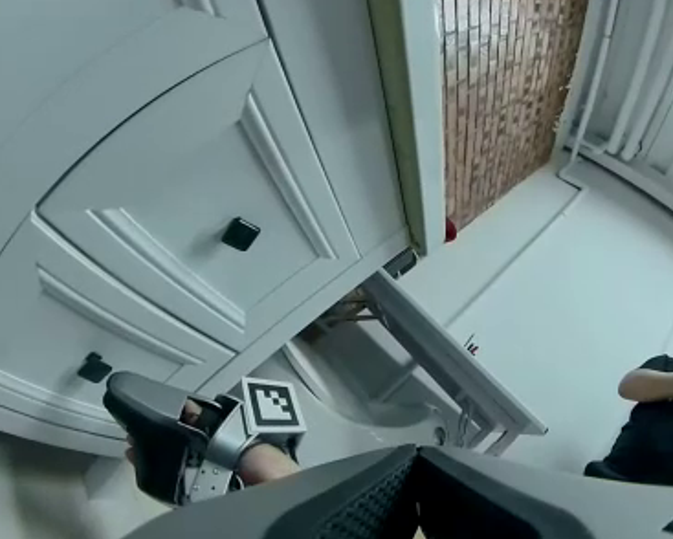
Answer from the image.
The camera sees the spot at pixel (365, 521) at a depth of 0.062 meters.
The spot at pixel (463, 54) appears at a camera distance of 0.728 meters.
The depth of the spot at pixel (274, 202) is 0.307 meters.
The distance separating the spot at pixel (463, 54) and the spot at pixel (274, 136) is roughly 0.859 meters.
